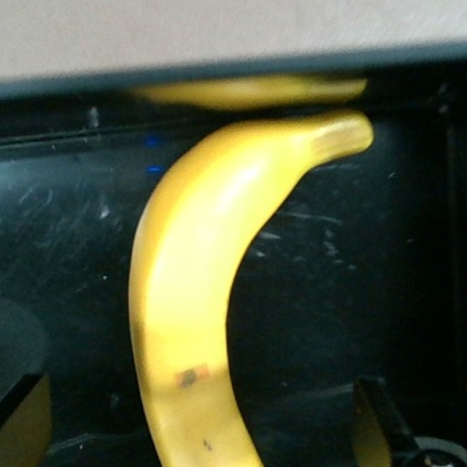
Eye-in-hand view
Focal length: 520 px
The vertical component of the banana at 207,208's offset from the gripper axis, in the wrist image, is 6 centimetres up.
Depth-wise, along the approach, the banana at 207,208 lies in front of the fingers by 1 centimetre.
